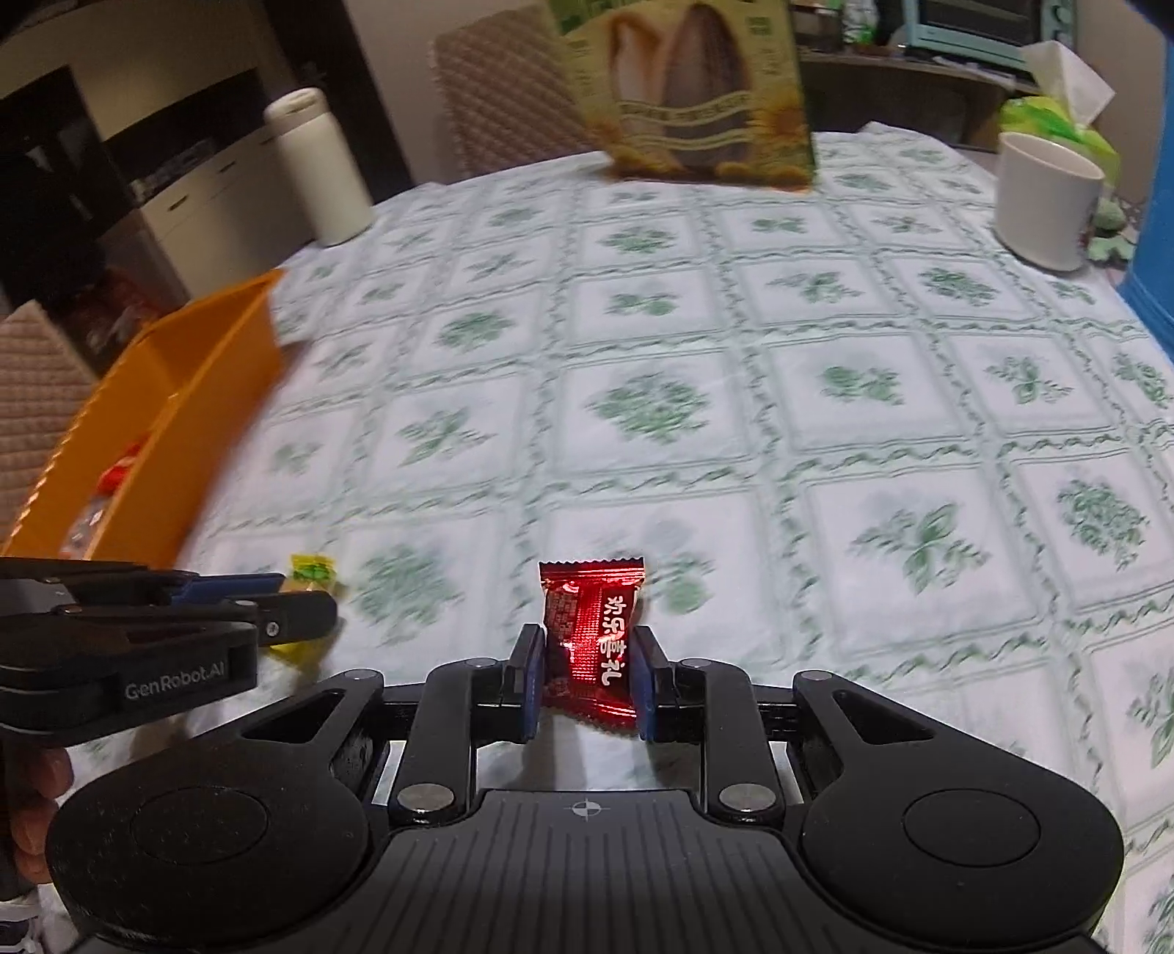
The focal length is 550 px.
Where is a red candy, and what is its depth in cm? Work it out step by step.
Location: (593, 641)
Edges: (591, 561), (599, 726)
Apparent size = sqrt((599 - 591)^2 + (726 - 561)^2) = 165 px
Actual size: about 4.7 cm
Depth = focal length * actual size / apparent size = 550 * 4.7 / 165 = 15.7 cm
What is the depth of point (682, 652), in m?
0.173
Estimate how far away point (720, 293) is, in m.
0.287
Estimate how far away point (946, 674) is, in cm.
14.4
